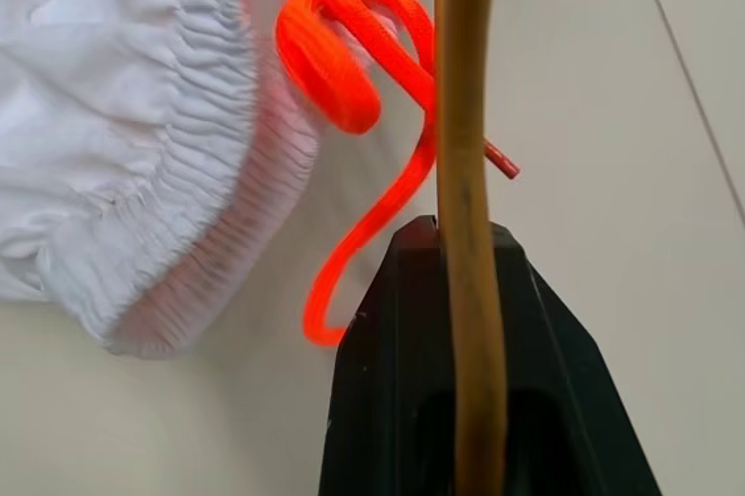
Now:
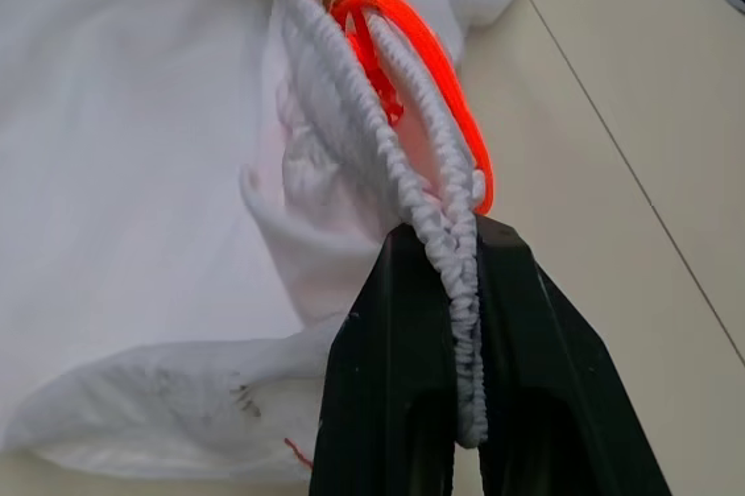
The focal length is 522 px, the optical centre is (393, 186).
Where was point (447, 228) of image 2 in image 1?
moved
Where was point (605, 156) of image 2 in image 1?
[649, 47]
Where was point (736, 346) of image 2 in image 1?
out of view
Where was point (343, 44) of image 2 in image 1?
moved
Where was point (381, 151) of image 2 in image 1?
moved
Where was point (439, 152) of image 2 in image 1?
moved
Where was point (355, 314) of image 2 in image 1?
on the gripper
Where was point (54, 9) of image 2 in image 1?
out of view
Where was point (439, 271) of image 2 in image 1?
on the gripper
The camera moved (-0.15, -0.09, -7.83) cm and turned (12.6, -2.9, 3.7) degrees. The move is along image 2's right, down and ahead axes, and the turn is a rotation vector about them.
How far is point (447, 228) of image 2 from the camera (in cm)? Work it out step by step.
Match in image 1: it moved, so can't triangulate
Depth by eye ≈ 7.4 cm
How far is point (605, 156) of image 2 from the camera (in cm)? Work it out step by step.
Match in image 1: (649, 47)
Lens distortion: small
With the camera's turn undone = (649, 47) rotated by (-12.6, 2.9, -3.7) degrees = (667, 146)
Disparity in x = 667 − 605 = 62 px
Pixels from centre = 667 − 393 = 274 px
Depth = (focal length × move right − pixels from centre × move ahead) / disparity = (522 × (-0.15) − 274 × (-7.83)) / 62 = (-78.3 − (-2145.42)) / 62 = 2067.12 / 62 = 33.3 cm
